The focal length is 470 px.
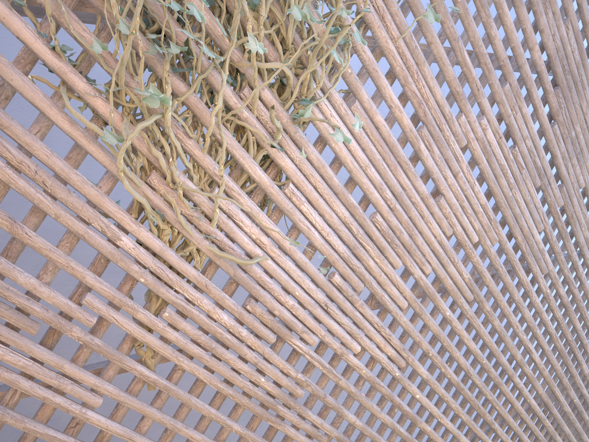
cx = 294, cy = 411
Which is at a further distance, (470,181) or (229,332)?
(470,181)

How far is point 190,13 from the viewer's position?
3.10 ft

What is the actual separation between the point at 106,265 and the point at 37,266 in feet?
4.56

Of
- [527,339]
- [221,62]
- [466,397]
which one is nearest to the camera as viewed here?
[221,62]

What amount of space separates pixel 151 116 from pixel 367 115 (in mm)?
681

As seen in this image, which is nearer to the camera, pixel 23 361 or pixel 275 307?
pixel 23 361

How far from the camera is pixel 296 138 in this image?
1256mm

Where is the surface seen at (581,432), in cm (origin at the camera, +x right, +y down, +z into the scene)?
(171, 13, 281)

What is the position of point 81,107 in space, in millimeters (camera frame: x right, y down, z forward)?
(-449, -640, 997)

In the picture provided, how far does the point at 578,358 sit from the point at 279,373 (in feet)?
6.30

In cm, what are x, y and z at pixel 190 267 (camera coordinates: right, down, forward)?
(-26, -36, 119)

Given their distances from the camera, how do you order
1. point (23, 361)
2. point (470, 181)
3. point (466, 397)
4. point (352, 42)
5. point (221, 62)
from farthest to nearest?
point (466, 397)
point (470, 181)
point (352, 42)
point (221, 62)
point (23, 361)

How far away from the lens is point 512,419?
7.59 feet

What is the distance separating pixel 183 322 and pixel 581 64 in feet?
6.23

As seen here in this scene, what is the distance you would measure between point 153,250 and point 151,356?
26cm

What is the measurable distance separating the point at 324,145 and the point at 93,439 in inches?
77.1

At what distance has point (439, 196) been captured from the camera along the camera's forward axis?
5.35ft

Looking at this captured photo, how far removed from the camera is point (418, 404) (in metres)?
3.75

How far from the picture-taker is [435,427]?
209 cm

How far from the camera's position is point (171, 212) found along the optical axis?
1122mm

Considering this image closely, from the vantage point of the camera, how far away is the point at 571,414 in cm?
266

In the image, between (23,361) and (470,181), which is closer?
(23,361)

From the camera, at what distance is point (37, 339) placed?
2335 mm
